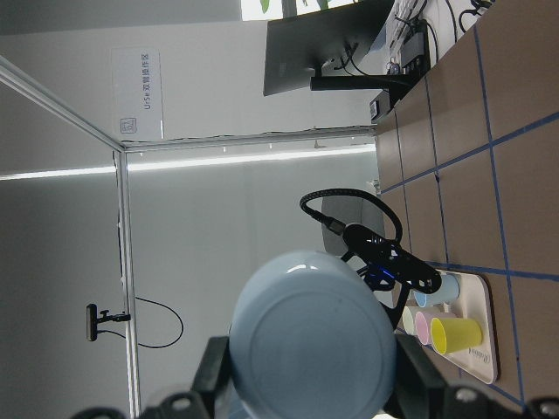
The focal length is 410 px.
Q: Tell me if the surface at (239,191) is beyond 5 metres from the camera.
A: nope
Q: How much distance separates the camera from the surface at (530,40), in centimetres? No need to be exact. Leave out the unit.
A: 63
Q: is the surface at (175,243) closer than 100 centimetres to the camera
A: nope
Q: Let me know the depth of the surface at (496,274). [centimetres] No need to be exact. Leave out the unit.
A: 78
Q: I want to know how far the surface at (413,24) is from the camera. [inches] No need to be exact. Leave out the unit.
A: 46
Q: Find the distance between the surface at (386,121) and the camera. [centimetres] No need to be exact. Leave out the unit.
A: 134
